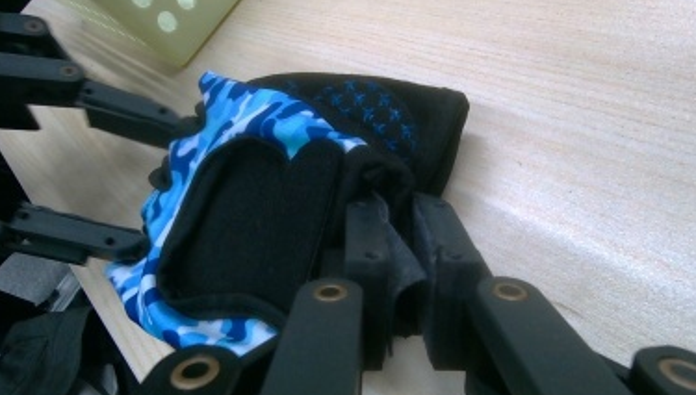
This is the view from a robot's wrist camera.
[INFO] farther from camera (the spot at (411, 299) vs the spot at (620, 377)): the spot at (411, 299)
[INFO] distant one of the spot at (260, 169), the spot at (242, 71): the spot at (242, 71)
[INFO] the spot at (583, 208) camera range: 10.2 centimetres
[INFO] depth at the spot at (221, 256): 10.2 centimetres
